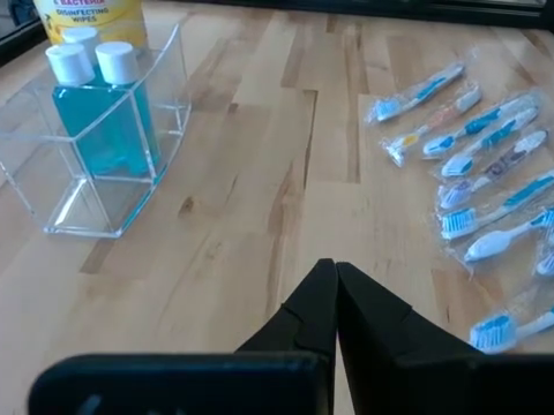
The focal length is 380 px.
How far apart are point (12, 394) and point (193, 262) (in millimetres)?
108

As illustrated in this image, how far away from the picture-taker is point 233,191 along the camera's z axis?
0.953 feet

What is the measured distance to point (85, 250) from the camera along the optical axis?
24.8cm

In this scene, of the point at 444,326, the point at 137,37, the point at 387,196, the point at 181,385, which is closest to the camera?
the point at 181,385

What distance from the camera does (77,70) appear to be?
25.1 cm

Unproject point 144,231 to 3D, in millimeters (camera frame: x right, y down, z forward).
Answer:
(-90, 16, 261)

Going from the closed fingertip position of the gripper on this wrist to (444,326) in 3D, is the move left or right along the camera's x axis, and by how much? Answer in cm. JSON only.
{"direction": "right", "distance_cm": 7.9}

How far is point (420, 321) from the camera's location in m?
0.068

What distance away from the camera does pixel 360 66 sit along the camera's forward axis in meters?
0.464

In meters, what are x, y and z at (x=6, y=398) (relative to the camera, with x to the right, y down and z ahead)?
(-0.128, 0.090, 0.183)

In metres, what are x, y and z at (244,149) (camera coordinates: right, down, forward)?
(-0.028, -0.051, 0.332)

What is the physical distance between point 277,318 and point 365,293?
23 millimetres

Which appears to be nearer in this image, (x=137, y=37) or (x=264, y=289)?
(x=264, y=289)

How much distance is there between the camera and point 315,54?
489 millimetres

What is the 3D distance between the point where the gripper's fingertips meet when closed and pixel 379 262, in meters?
0.142

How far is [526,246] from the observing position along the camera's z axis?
241mm

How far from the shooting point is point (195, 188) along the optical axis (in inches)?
11.52

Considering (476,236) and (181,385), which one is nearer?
(181,385)

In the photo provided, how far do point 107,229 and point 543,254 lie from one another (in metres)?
0.290

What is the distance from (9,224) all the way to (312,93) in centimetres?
29.6

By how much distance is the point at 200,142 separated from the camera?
1.112 feet

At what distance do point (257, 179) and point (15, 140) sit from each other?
15.7cm

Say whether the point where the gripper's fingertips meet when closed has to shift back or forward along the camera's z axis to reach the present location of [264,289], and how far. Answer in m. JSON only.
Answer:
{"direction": "forward", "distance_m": 0.117}

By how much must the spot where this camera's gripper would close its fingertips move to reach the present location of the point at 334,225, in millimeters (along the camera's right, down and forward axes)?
(24, -7, 156)

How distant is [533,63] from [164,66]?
0.481 meters

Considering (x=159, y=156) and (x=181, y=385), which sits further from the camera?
(x=159, y=156)

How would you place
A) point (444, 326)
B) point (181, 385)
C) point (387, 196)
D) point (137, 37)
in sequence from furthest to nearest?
point (137, 37) → point (387, 196) → point (444, 326) → point (181, 385)
